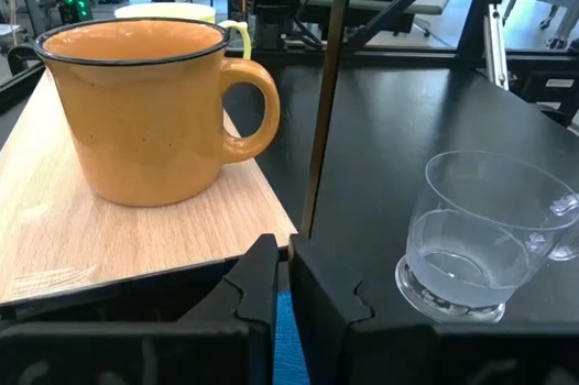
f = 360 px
the orange mug seen at <154, 110> grasp width - 11.9 cm.
the orange mug seen at <154, 110> depth - 19.3 cm.
